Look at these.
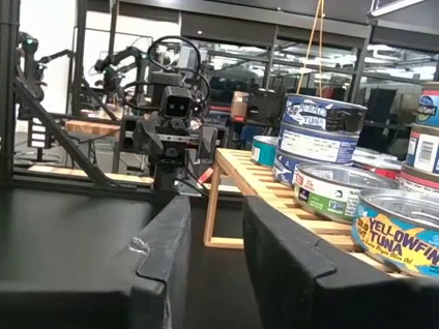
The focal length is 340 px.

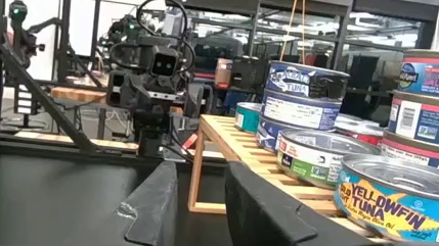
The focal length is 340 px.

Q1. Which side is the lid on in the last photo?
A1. right

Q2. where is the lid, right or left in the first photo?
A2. right

